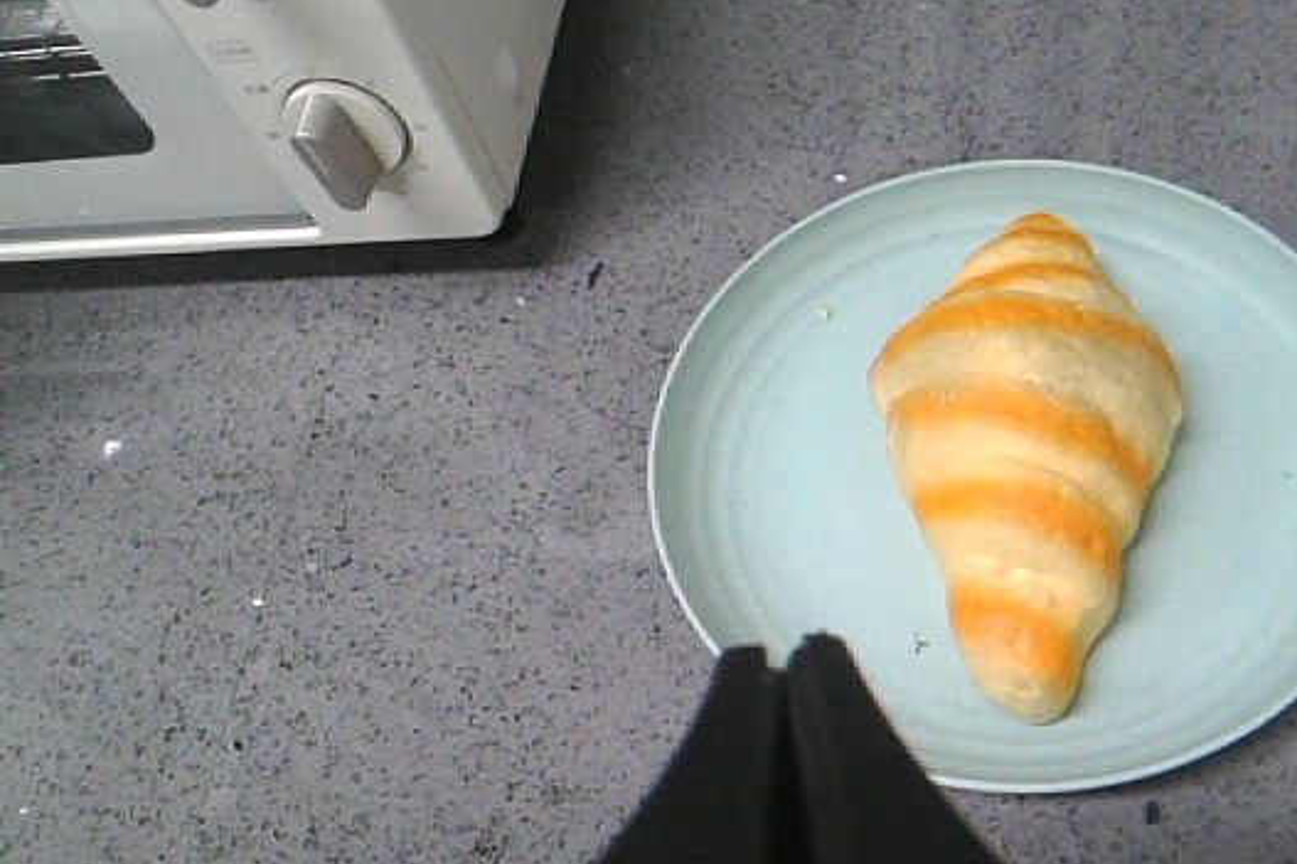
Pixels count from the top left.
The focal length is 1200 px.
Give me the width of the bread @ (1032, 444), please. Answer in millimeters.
around 76 mm

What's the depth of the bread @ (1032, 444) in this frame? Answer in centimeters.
around 30.3 cm

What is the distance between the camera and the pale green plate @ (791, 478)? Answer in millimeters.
around 357 mm

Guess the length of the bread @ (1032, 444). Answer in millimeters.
around 113 mm

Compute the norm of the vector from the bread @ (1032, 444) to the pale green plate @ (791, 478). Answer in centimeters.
around 8.2 cm

